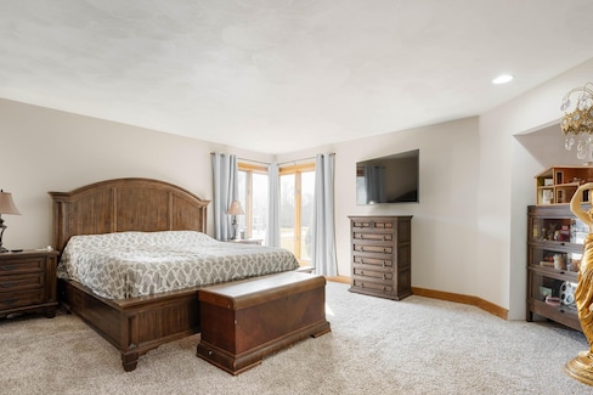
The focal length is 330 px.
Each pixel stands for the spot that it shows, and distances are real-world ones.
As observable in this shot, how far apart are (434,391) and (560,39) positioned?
2694 mm

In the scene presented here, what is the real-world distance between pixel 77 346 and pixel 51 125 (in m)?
2.82

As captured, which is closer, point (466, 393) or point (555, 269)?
point (466, 393)

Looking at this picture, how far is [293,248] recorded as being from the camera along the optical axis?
6766 millimetres

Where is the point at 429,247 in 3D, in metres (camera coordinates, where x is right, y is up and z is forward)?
(1.95, -0.74, 4.77)

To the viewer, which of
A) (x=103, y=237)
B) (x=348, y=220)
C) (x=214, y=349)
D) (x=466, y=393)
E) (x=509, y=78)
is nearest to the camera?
(x=466, y=393)

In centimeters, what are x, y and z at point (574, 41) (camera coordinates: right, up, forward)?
(209, 116, 251)

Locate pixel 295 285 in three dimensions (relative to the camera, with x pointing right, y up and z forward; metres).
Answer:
(-0.01, -0.79, 2.90)

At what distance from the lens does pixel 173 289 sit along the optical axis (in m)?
2.77

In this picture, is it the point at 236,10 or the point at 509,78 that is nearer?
the point at 236,10

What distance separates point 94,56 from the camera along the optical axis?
2772 mm

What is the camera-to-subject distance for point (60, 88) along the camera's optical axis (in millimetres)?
3459

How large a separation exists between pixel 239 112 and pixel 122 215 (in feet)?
7.20

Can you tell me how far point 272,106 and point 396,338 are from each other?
2.88 m

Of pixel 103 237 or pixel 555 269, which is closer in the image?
pixel 555 269

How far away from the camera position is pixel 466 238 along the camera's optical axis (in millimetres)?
4400

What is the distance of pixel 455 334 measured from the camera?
3163 mm

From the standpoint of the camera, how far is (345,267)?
5738 millimetres

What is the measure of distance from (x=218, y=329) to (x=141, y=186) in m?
3.01

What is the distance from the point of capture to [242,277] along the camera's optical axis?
328 centimetres

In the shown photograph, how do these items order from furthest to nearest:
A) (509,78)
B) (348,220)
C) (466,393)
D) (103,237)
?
(348,220)
(103,237)
(509,78)
(466,393)

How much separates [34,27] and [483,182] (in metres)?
4.69

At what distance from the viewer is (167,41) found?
2.53 metres
